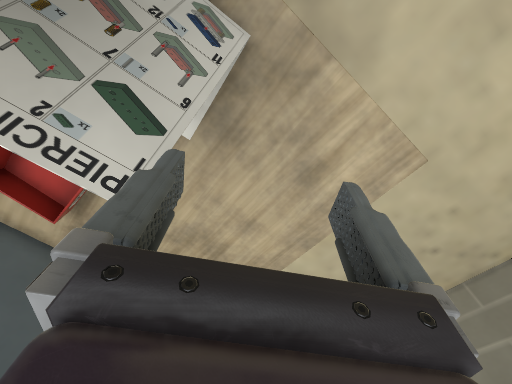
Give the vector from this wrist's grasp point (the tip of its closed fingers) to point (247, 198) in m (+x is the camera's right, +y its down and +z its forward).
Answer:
(-0.021, 0.017, 0.351)

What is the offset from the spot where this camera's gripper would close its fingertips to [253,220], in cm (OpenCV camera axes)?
(-0.9, 6.5, 38.0)

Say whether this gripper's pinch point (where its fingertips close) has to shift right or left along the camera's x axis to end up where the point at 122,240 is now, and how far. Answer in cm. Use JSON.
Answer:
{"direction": "left", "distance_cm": 4.6}

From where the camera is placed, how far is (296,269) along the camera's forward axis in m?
1.756

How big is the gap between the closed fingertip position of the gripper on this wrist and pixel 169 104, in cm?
15.7

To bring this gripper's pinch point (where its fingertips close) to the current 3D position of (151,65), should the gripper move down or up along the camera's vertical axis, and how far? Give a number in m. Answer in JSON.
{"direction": "up", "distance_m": 0.127}

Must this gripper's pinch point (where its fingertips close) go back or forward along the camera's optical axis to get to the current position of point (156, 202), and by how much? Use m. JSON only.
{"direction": "back", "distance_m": 0.053}

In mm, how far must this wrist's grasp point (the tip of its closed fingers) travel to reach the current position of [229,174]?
330

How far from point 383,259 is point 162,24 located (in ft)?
1.065

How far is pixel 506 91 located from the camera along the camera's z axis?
1114 millimetres

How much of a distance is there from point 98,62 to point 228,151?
0.248m

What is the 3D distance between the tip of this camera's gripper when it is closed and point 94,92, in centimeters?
17.9

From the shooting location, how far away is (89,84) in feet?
0.712

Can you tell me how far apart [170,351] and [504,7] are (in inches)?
60.46

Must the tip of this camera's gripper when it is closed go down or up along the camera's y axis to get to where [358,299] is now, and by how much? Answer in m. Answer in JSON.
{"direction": "down", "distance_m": 0.032}

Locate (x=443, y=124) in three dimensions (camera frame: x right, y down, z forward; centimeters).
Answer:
(91.0, -32.8, 119.9)

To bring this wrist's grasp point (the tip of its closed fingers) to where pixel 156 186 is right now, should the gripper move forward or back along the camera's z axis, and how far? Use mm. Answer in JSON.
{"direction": "back", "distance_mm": 46}

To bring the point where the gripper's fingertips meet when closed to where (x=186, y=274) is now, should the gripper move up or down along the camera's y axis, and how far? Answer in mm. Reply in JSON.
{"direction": "down", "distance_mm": 24}

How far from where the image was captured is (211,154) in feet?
1.500

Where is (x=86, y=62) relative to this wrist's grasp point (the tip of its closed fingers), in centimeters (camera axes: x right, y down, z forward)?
(-15.6, -11.3, 6.9)
